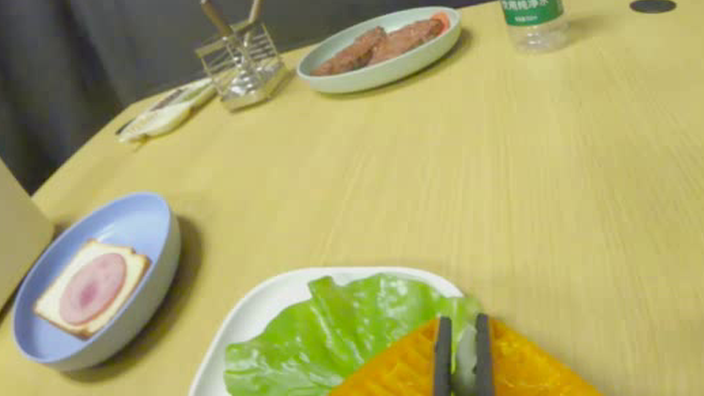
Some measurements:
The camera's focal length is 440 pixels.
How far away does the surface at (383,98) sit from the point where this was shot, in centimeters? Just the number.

43.6

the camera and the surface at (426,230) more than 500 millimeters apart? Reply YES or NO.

NO

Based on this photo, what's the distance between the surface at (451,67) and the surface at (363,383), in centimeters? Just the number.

40.0

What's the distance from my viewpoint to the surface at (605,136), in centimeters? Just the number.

25.8

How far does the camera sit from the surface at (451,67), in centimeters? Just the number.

43.8

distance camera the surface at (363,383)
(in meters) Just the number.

0.117

